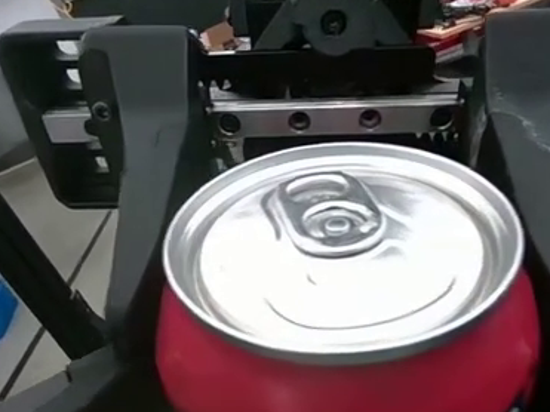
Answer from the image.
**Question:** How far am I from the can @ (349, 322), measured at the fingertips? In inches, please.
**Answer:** Approximately 1.8in.

